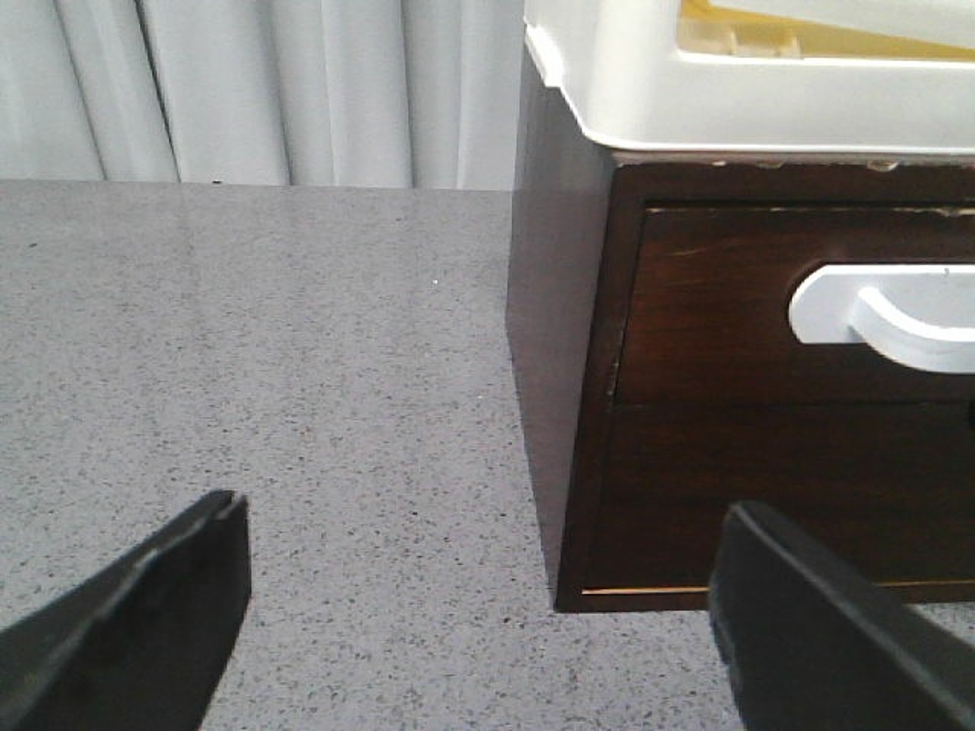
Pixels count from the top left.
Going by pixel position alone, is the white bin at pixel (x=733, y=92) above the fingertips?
Yep
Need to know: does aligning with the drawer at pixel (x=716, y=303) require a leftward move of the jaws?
Nope
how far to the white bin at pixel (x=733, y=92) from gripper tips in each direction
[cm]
7.6 to the right; 6.1 up; 14.1 forward
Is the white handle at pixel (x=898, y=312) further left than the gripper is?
Nope
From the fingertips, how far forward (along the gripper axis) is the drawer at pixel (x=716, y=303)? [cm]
14.5
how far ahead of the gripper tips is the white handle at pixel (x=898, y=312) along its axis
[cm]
12.8
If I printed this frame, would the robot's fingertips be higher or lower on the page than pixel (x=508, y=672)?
Higher
